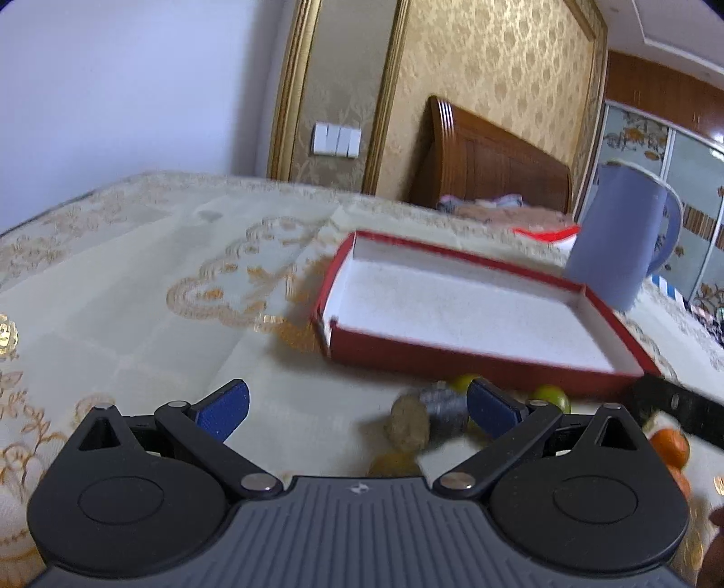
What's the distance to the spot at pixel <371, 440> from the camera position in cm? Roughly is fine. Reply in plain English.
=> 18 centimeters.
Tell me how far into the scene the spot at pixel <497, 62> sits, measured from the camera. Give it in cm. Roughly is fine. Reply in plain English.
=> Depth: 129 centimeters.
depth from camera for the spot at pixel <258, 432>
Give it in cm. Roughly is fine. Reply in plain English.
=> Estimated at 17 centimeters.
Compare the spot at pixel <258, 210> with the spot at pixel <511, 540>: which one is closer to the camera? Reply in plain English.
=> Looks like the spot at pixel <511, 540>.
